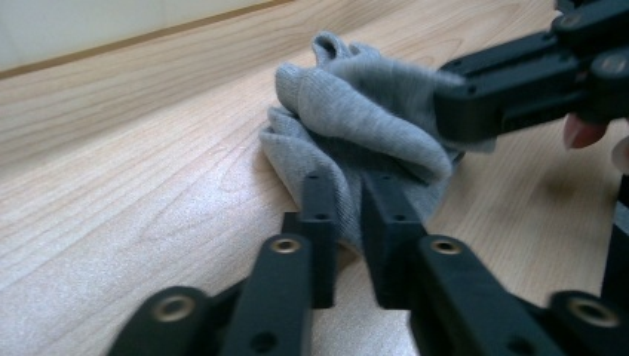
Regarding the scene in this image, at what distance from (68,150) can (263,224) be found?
7.2 centimetres

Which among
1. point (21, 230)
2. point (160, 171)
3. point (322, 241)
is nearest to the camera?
point (322, 241)

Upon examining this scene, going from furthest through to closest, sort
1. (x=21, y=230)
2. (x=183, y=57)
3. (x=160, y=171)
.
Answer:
(x=183, y=57), (x=160, y=171), (x=21, y=230)

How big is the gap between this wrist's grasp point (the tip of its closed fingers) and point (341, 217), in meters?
0.020

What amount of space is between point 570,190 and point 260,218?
169 mm

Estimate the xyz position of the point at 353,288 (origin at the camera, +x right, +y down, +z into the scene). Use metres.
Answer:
(0.013, 0.038, 0.110)

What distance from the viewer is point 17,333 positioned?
0.080 meters

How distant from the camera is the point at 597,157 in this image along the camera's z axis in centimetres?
20.0

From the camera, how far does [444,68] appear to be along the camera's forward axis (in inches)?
4.51

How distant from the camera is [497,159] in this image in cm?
17.1

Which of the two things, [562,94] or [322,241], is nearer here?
[322,241]

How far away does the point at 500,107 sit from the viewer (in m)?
0.102

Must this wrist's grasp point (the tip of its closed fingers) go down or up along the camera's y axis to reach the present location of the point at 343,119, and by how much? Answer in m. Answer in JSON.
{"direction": "up", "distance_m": 0.025}

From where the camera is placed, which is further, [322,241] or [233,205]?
[233,205]

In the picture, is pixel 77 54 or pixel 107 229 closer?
pixel 107 229

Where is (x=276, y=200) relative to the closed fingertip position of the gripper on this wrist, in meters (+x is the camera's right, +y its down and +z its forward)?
(-0.024, 0.001, 0.008)

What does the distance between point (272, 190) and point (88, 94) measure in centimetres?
8.2

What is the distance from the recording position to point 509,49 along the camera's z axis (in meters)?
0.109

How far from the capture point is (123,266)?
0.095 meters

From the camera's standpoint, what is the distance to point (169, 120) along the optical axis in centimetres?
12.9

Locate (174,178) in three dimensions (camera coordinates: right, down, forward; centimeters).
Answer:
(-5.0, 0.0, 11.5)

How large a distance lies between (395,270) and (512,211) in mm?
110

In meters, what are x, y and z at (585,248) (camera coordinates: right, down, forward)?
(0.128, 0.033, 0.151)

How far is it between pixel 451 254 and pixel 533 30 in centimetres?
32.8

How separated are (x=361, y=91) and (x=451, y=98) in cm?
2.9

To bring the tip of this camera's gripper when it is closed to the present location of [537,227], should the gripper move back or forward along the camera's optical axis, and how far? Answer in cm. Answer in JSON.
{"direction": "forward", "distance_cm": 3.7}

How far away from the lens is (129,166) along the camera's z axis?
0.113 m
